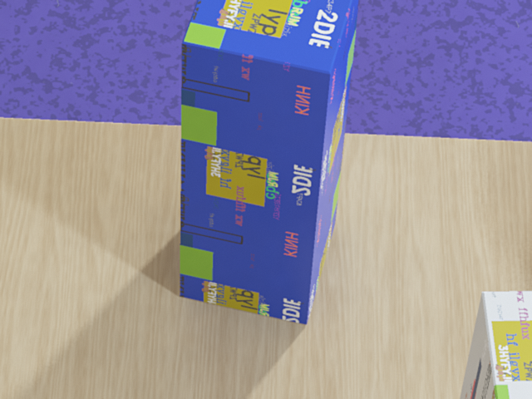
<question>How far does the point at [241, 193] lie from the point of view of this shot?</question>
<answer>1017 millimetres</answer>
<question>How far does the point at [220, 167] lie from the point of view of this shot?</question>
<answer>1005 millimetres</answer>
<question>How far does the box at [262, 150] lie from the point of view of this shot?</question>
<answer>987 millimetres</answer>
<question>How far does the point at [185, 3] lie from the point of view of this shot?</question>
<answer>2193 millimetres</answer>
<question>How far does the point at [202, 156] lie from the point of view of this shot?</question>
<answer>1002 millimetres</answer>
